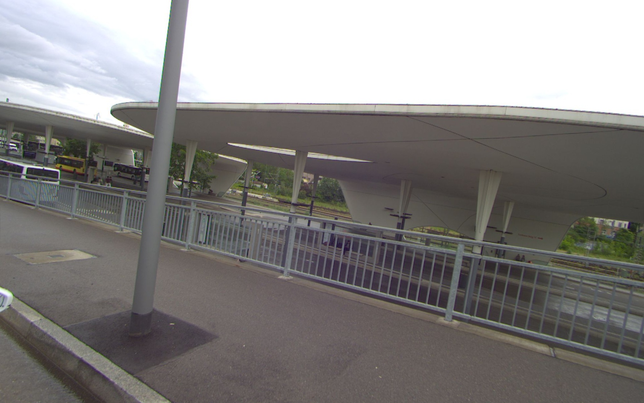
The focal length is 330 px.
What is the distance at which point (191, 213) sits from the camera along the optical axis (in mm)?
6531

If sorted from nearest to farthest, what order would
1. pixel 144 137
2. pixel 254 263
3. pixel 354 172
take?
pixel 254 263 < pixel 354 172 < pixel 144 137

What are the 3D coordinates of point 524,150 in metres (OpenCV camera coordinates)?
(5.87, -1.69, 9.69)

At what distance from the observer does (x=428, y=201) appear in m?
44.3

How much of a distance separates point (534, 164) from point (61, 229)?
13.1m

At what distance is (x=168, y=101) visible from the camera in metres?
2.75

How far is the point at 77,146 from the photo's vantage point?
70.1m

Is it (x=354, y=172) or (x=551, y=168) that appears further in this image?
(x=354, y=172)

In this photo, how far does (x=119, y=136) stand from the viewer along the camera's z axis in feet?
112

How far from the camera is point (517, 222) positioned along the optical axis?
39.0m

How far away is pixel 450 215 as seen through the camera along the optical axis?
141 feet

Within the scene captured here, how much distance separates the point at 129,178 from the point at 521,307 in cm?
7795

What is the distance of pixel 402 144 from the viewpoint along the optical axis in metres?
11.7

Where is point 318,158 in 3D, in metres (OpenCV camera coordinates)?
(-0.39, -4.02, 26.66)

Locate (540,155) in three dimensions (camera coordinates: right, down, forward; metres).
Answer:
(6.42, -1.56, 9.79)

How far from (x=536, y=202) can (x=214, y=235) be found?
1172 inches

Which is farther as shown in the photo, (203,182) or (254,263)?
(203,182)

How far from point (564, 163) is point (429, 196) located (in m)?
34.7

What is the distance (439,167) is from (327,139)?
16.9 ft

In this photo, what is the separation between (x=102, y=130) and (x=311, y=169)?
67.5 ft

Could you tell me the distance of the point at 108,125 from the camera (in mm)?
31404

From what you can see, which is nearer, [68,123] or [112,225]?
[112,225]

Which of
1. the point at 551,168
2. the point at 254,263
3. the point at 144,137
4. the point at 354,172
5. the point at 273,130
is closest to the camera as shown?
the point at 551,168
